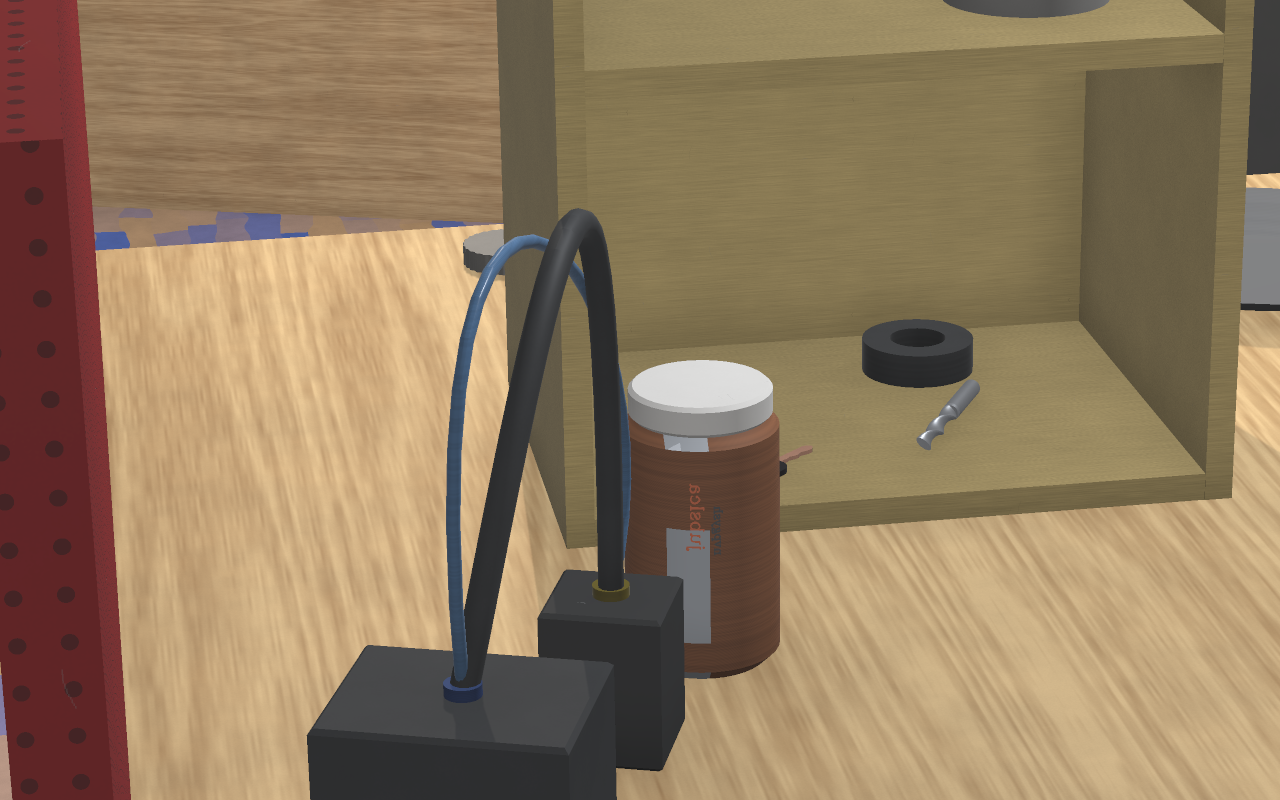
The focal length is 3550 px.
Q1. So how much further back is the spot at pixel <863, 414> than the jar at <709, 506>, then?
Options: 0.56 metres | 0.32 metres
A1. 0.32 metres

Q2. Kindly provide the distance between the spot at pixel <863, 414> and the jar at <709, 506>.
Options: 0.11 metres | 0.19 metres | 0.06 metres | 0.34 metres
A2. 0.34 metres

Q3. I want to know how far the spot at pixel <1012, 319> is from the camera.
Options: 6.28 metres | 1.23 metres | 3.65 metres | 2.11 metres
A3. 2.11 metres

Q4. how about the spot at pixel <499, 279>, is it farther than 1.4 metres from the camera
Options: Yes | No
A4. Yes

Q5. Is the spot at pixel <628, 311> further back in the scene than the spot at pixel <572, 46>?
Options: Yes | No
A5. Yes

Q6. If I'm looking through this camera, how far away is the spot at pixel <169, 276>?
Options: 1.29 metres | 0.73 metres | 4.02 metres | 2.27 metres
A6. 2.27 metres

